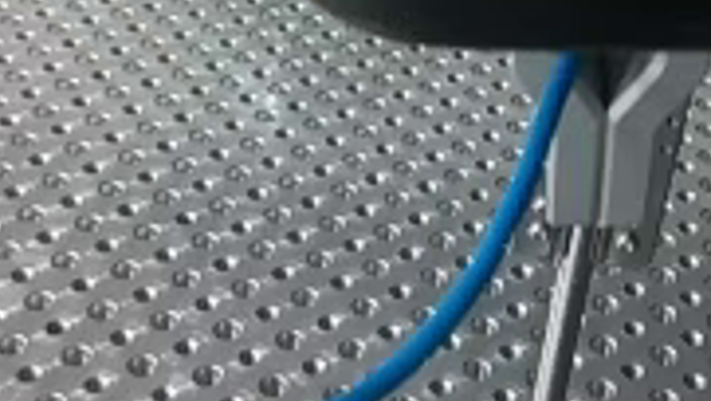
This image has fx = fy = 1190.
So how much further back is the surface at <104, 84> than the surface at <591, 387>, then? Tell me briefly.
About 11.9 centimetres.
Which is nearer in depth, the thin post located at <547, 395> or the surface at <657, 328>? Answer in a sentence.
The thin post located at <547, 395> is nearer.
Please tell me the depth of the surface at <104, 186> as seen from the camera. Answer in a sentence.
It's roughly 44.5 centimetres from the lens.
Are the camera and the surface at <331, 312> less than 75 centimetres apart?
Yes.
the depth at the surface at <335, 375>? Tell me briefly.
37.5 centimetres.
